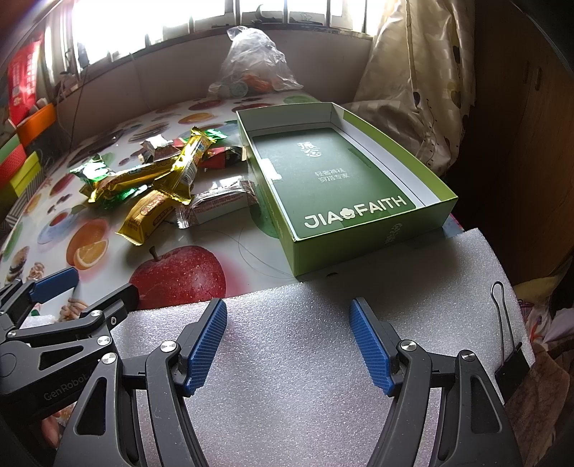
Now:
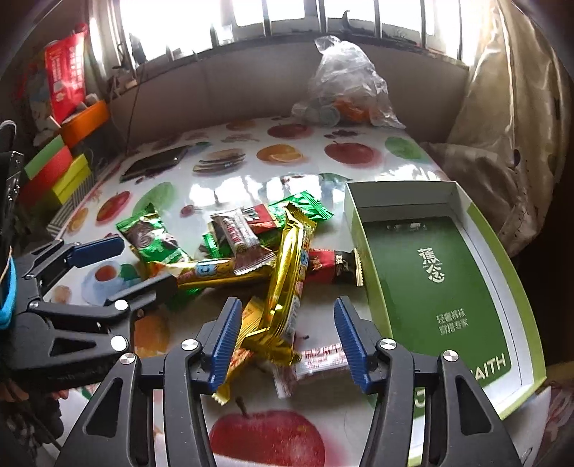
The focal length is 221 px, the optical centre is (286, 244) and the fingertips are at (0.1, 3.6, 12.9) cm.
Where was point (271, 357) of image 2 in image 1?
[174, 197]
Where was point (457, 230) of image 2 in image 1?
[337, 133]
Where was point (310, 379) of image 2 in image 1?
[204, 209]
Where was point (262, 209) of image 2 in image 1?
[177, 140]
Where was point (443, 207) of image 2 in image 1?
[325, 123]
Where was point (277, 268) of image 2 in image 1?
[181, 153]
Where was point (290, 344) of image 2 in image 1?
[187, 186]
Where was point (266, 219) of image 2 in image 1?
[179, 143]
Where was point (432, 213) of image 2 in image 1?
[314, 126]
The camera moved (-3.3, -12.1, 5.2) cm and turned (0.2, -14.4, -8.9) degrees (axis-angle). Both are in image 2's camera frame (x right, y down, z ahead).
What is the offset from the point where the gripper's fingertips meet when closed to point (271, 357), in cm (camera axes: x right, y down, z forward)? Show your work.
Match in image 1: (174, 197)
Lens distortion: too large to triangulate
Estimated depth ≈ 12.7 cm
Right of the camera ≈ -0.9 cm
Down from the camera ≈ 7.1 cm
Offset = (right, down, depth) − fingertips = (-0.9, 7.1, 12.7) − (0.1, 3.6, 12.9) = (-1.0, 3.5, -0.2) cm
Between the fingers? no
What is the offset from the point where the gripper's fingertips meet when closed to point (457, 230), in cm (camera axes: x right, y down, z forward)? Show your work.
Match in image 1: (337, 133)
Lens distortion: too large to triangulate
Estimated depth ≈ 19.7 cm
Right of the camera ≈ 19.6 cm
Down from the camera ≈ -1.6 cm
Offset = (right, down, depth) − fingertips = (19.6, -1.6, 19.7) − (0.1, 3.6, 12.9) = (19.5, -5.2, 6.8) cm
Between the fingers? no
